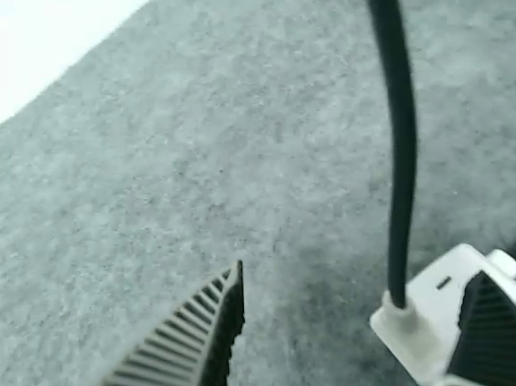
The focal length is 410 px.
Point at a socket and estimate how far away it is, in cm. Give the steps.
Pixel: (435, 314)
Edge pixels: (393, 353), (502, 252)
Size in the image = √((502 − 393)² + (353 − 252)²) = 149 px
Actual size ≈ 5.7 cm
Distance from the camera = focal length × actual size / size in the image = 410 × 5.7 / 149 = 15.7 cm
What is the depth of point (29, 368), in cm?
19.9
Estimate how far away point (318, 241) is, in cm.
18.0
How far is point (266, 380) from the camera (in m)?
0.166
